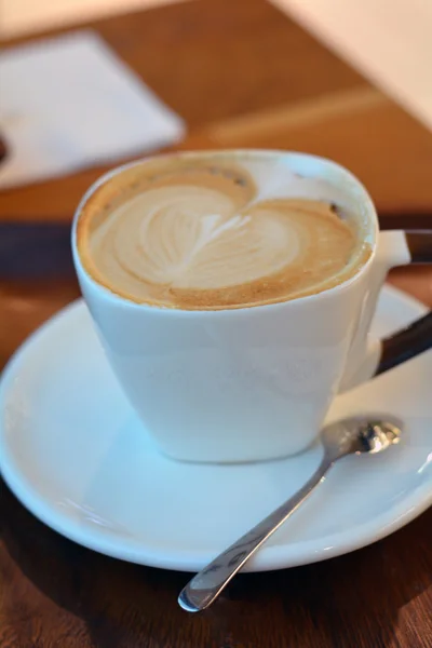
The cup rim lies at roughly 36.2 cm from the camera.
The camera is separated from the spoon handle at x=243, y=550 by 29.3 cm.
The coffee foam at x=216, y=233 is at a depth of 33.6 cm.
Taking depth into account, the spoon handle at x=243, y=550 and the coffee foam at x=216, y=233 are 9.8 cm apart.
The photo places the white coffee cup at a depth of 30.2 cm.
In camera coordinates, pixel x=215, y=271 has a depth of 32.1 cm.
